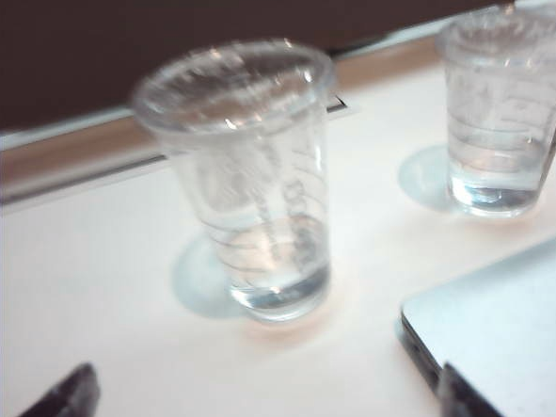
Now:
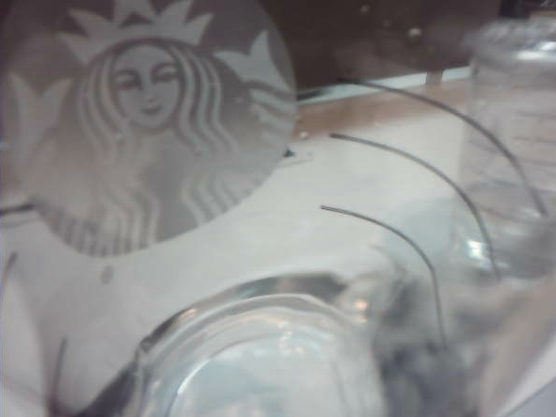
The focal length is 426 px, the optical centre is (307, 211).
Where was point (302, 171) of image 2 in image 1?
[354, 120]
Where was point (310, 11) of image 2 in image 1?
out of view
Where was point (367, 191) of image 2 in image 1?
[402, 137]
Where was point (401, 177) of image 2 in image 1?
[436, 122]
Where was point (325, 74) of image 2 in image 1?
[388, 22]
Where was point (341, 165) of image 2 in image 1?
[388, 113]
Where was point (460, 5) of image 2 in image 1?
out of view
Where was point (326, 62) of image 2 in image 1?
[389, 11]
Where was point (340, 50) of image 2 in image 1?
out of view
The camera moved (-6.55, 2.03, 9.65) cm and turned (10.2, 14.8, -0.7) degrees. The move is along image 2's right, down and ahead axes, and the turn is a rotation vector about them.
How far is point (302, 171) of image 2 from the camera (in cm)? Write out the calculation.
Same point in image 1: (354, 120)
Lens distortion: small
Without the rotation = (354, 120) rotated by (-10.2, -14.8, 0.7) degrees = (244, 197)
Parallax in x = 244 - 302 = -58 px
Pixels from centre = 244 - 307 = -63 px
Depth = (focal length * move right - pixels from centre * move ahead) / parallax = (426 * (-6.55) - (-63) * 9.65) / (-58) = (-2790.3 - (-607.95)) / (-58) = -2182.35 / (-58) = 37.6 cm
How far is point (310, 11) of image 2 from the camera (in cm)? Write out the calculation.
Same point in image 1: out of view, so can't triangulate
Depth by eye: about 46.0 cm
